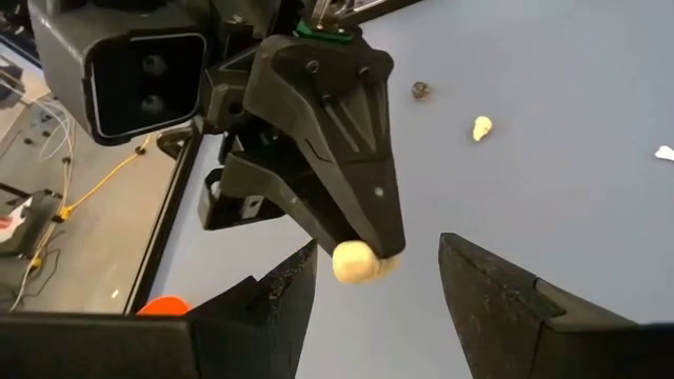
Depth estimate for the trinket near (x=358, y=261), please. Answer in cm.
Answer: 12.1 centimeters
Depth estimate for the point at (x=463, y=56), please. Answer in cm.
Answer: 39.1 centimeters
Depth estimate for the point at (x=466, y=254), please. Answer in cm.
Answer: 9.0 centimeters
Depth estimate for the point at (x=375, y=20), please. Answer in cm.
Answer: 50.4 centimeters
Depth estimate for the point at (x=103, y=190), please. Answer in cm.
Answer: 263.6 centimeters
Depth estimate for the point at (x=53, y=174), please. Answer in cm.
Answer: 308.9 centimeters
